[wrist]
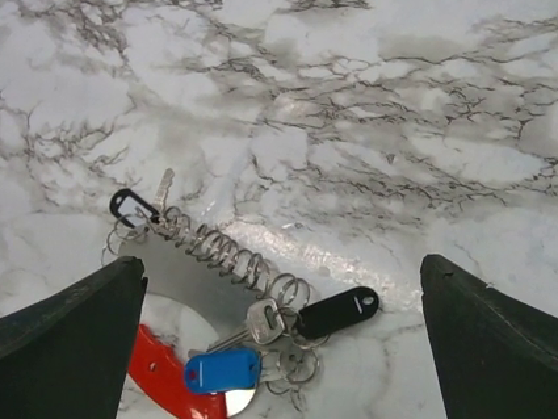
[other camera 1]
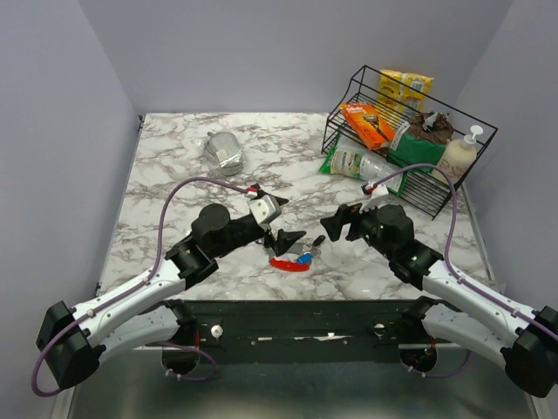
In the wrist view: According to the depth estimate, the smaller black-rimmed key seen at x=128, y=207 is 15 in from the camera.
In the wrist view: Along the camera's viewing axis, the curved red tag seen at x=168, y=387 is 12 in out.
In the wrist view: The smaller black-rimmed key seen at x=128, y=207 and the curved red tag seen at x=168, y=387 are 5 in apart.
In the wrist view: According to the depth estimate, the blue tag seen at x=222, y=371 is 12 in from the camera.
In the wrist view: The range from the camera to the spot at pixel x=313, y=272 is 12 in.
